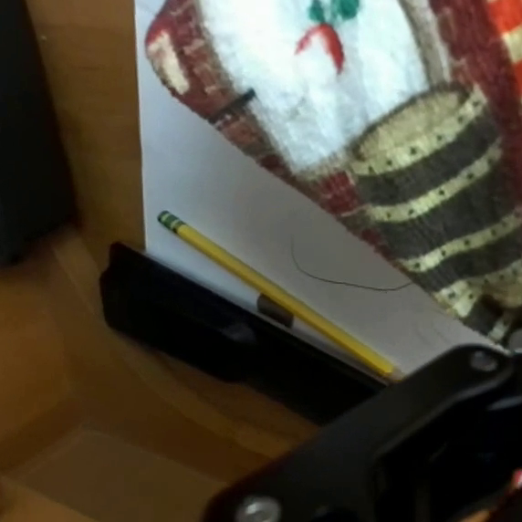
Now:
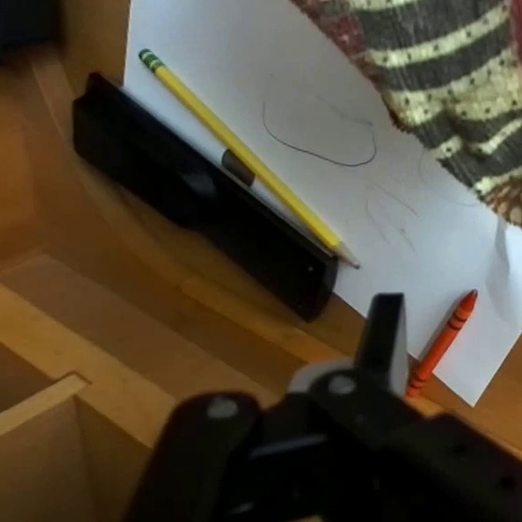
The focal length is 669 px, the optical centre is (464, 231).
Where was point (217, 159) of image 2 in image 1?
[252, 305]
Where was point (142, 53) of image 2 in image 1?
[161, 215]
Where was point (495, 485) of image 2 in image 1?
on the gripper
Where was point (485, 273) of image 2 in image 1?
out of view
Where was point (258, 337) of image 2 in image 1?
hidden
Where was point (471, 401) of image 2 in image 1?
out of view
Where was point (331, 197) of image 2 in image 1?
[376, 324]
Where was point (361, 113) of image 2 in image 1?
hidden
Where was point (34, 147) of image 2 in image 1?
[64, 326]
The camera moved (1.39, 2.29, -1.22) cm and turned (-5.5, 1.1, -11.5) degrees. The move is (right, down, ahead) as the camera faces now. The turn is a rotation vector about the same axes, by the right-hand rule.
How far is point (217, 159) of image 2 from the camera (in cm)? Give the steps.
Match in image 1: (252, 305)
Lens distortion: small
Corrected for the turn = (252, 305) rotated by (5.5, -1.1, 11.5) degrees = (234, 196)
Shift in y = 196 − 159 = 37 px
Pixels from centre = 196 − 231 = -35 px
Depth = (focal length × move down − pixels from centre × move ahead) ÷ shift = (669 × 2.29 − (-35) × (-1.22)) ÷ 37 = (1532.01 − 42.7) ÷ 37 = 1489.31 ÷ 37 = 40.3 cm
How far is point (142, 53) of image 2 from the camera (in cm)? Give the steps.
Match in image 1: (161, 215)
Lens distortion: small
Corrected for the turn = (161, 215) rotated by (5.5, -1.1, 11.5) degrees = (158, 88)
Shift in y = 88 − 53 = 35 px
Pixels from centre = 88 − 231 = -143 px
Depth = (focal length × move down − pixels from centre × move ahead) ÷ shift = (669 × 2.29 − (-143) × (-1.22)) ÷ 35 = (1532.01 − 174.46) ÷ 35 = 1357.55 ÷ 35 = 38.8 cm
